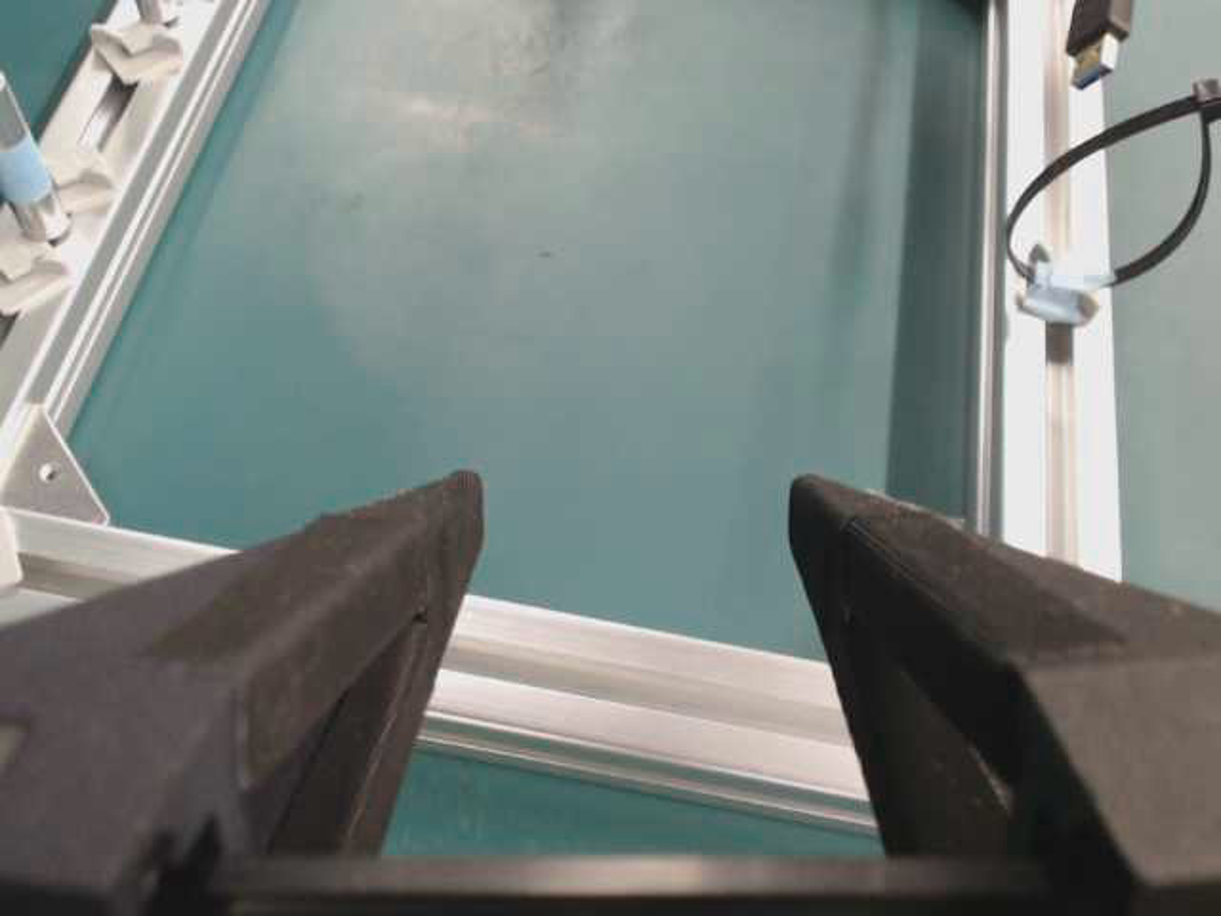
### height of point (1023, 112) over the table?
about 2.4 centimetres

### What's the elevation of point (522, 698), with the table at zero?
about 2.5 centimetres

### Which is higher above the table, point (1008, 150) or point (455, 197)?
point (1008, 150)

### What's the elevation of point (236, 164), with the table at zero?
about 0.0 centimetres

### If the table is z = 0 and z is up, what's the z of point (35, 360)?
about 2.7 centimetres

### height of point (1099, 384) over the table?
about 2.9 centimetres

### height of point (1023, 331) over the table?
about 2.9 centimetres

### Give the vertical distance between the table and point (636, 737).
about 2.6 centimetres

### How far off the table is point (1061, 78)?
about 2.5 centimetres

